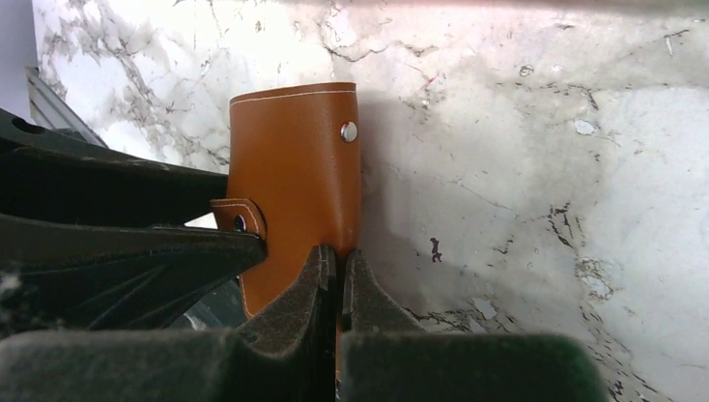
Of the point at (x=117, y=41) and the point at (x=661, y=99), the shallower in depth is the point at (x=661, y=99).
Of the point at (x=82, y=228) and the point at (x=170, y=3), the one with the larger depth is the point at (x=170, y=3).
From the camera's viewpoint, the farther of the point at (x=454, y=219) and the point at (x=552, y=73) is the point at (x=454, y=219).
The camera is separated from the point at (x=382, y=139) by 0.163 metres.
